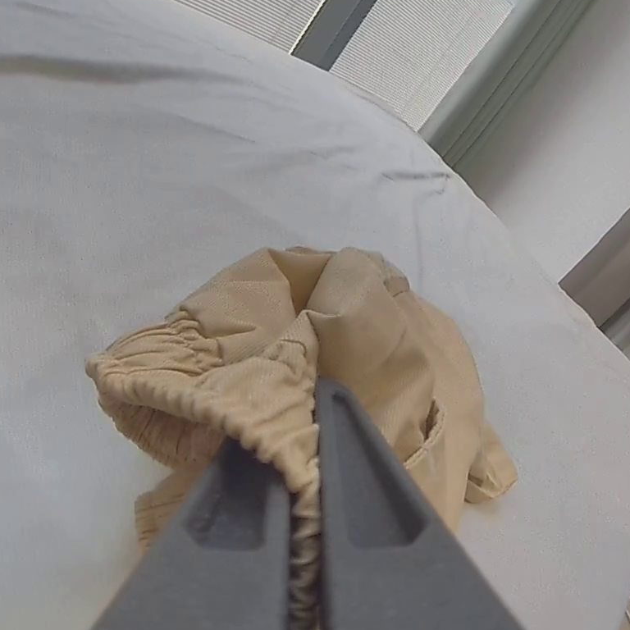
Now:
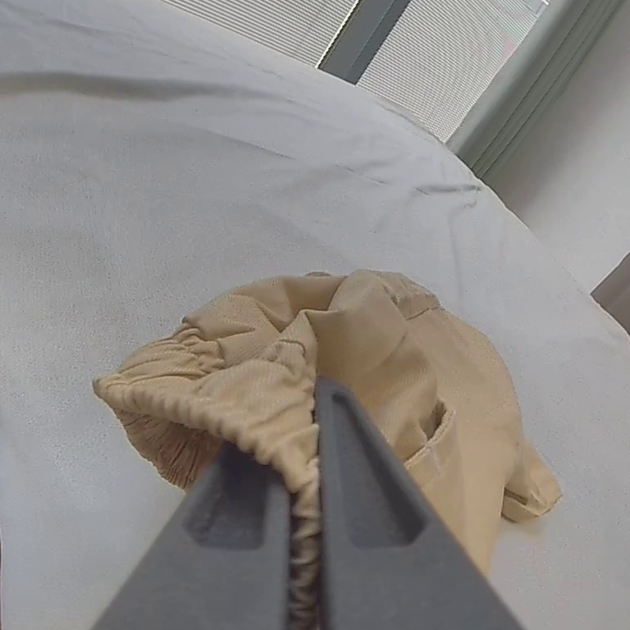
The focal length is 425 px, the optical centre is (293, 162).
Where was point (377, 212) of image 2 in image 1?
[341, 197]
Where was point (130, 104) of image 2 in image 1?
[94, 87]
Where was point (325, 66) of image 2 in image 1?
[298, 52]
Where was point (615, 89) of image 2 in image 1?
[588, 82]
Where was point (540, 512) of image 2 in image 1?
[496, 493]
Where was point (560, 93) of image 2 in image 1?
[533, 84]
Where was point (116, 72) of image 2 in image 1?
[82, 55]
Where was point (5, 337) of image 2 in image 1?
out of view
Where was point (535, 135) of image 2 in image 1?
[507, 125]
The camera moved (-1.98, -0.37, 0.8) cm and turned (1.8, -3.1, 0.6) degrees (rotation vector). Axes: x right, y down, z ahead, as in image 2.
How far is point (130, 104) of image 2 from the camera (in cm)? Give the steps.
Match in image 1: (94, 87)
Lens distortion: too large to triangulate
Depth by eye: about 50.1 cm
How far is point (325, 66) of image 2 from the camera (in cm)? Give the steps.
Match in image 1: (298, 52)
Lens distortion: small
Corrected for the turn = (298, 52) rotated by (-1.8, 3.1, -0.6) degrees = (320, 66)
Shift in x = 320 - 325 = -5 px, too small to triangulate
Depth by eye: about 156.8 cm
